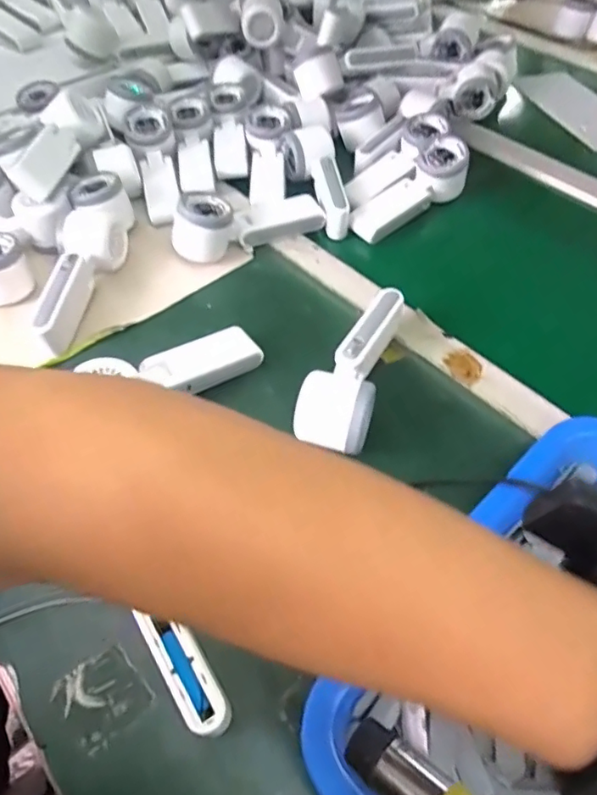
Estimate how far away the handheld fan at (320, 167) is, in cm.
64.1
